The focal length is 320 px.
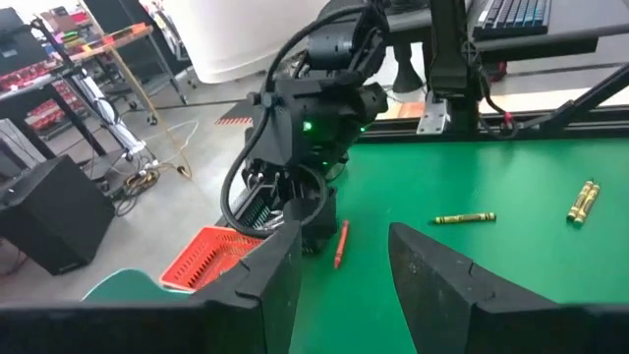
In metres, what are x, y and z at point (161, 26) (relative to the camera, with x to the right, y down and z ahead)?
(-2.436, -2.407, 4.936)

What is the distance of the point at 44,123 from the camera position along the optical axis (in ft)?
12.27

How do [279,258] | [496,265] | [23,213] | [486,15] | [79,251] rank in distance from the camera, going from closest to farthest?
[279,258] → [496,265] → [486,15] → [23,213] → [79,251]

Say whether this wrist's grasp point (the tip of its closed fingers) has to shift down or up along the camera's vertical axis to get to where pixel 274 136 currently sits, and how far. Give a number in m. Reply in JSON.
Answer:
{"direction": "up", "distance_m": 0.060}

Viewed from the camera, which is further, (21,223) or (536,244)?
(21,223)

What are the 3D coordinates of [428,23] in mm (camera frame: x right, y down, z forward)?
(289, -406, 818)

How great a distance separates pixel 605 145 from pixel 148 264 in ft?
6.95

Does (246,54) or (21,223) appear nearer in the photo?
(246,54)

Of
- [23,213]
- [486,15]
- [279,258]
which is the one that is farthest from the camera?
[23,213]

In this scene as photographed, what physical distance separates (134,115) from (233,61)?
15.640ft

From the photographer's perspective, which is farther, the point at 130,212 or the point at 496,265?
the point at 130,212

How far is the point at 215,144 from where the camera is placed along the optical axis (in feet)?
9.95

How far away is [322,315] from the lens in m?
0.41

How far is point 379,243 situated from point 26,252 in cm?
240.5

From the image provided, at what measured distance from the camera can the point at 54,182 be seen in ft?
6.66

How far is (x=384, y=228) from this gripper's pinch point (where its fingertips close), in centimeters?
39.6

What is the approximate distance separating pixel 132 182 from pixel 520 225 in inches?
120.81

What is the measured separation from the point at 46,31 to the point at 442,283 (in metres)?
3.64

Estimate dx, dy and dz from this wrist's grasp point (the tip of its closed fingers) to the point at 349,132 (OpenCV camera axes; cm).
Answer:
(2.3, -6.9, 22.5)

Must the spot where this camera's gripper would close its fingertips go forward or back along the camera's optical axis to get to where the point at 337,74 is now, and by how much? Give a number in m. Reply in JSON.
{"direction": "forward", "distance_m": 0.197}

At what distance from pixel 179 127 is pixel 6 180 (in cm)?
167.5

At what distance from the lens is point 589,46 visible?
696mm

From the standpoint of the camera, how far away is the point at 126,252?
81.73 inches

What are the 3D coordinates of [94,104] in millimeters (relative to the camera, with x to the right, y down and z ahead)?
(-2094, -708, 2965)

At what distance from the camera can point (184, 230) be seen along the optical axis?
2079 millimetres

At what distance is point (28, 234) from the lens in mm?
1871

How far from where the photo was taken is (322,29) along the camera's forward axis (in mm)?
320
